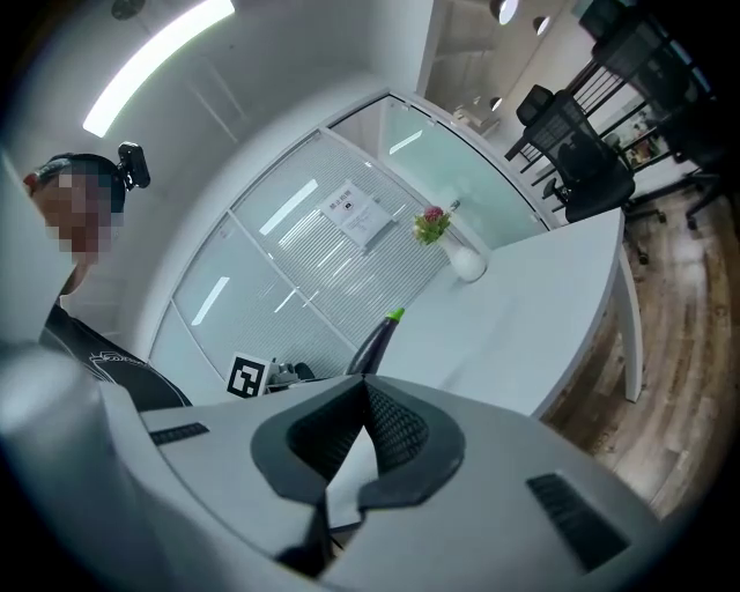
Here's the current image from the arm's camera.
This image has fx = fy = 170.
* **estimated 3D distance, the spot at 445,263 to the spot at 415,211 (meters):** 0.46
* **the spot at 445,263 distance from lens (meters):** 1.24
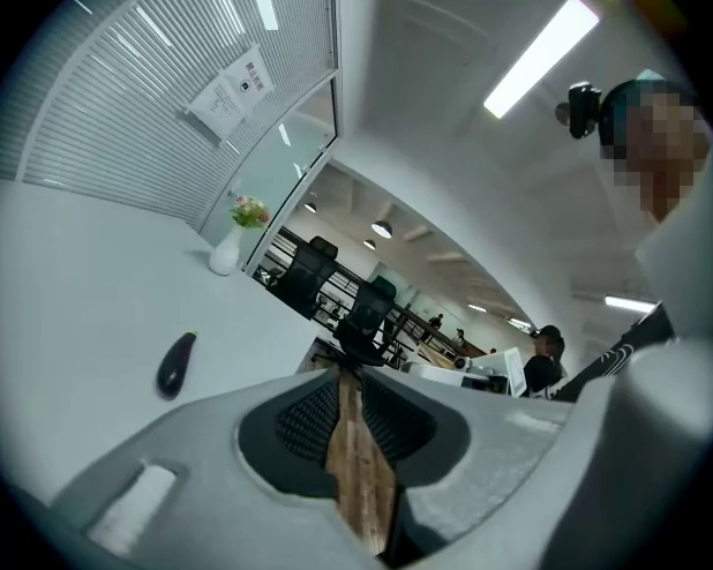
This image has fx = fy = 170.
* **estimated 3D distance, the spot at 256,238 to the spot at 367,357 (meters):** 1.90
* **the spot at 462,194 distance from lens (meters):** 2.21
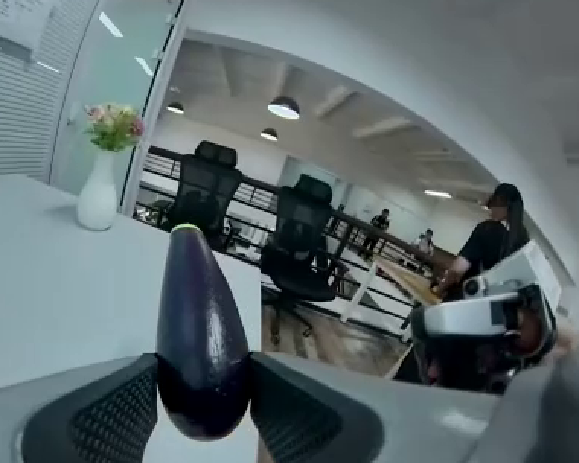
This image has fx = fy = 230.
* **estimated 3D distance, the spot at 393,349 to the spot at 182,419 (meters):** 2.69
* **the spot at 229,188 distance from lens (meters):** 1.89
